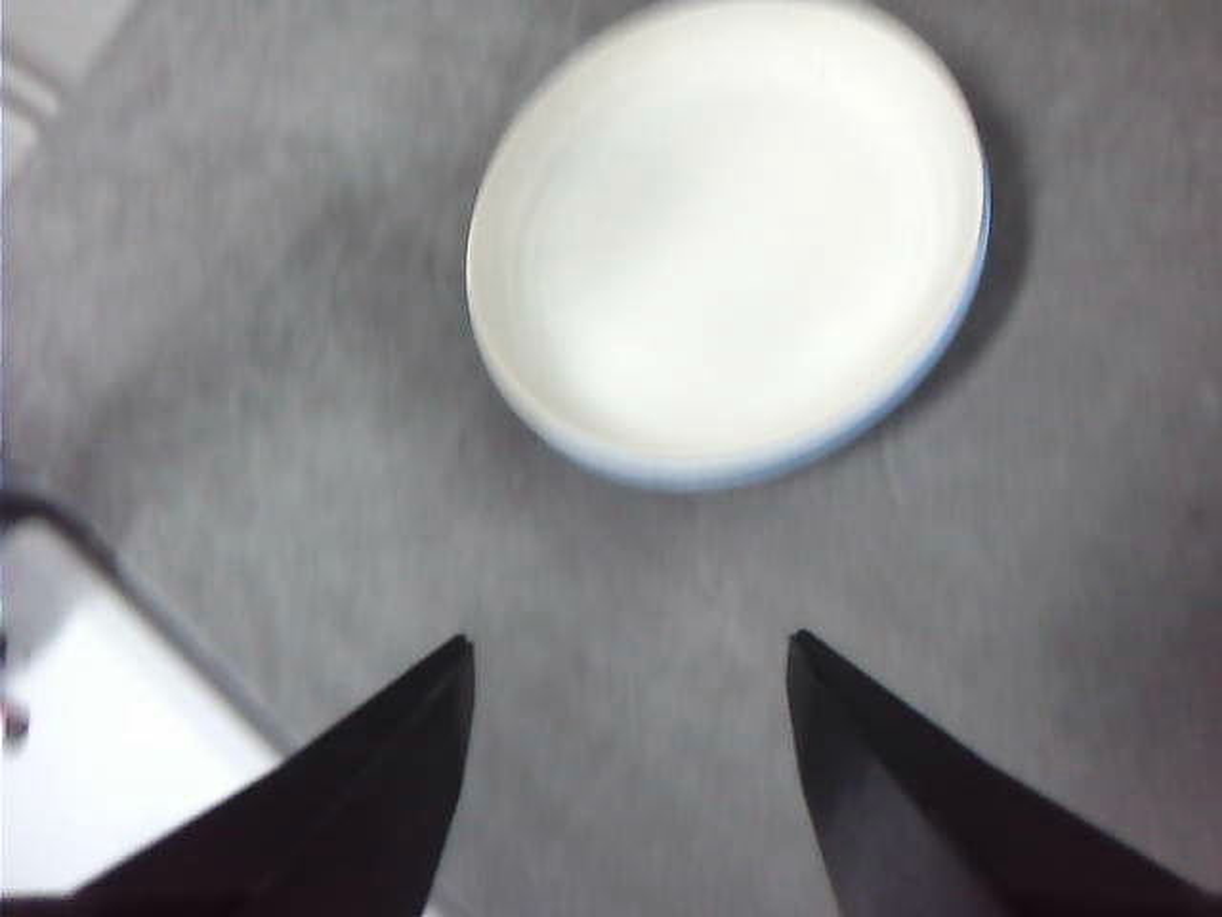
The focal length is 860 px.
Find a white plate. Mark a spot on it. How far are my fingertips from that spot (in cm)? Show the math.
Where the fingertips would meet: at (633, 662), depth ≈ 12.3 cm
White plate: at (732, 218), depth ≈ 35.8 cm
Ahead = object depth − fingertip depth = 35.8 − 12.3 = 23.5 cm
Right of the fingertips ≈ 4.3 cm
Down from the fingertips ≈ -12.8 cm
Distance = √(ahead² + right² + down²) = √(23.5² + 4.3² + (-12.8)²) = 27.1 cm
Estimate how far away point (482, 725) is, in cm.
34.1
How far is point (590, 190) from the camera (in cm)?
38.8
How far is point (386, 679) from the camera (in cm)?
36.5
